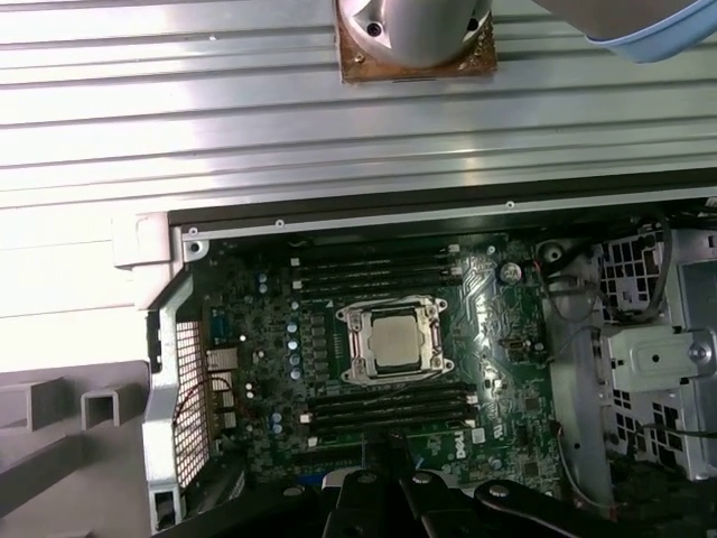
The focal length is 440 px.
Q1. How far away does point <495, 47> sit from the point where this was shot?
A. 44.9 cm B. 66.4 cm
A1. A

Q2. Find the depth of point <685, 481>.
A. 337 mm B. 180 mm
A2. A

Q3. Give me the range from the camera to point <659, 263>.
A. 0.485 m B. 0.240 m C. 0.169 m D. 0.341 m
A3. D

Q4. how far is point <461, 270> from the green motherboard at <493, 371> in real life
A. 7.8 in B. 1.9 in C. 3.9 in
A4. C

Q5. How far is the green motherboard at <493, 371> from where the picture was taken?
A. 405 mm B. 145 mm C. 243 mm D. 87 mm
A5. A

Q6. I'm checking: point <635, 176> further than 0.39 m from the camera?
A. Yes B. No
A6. B

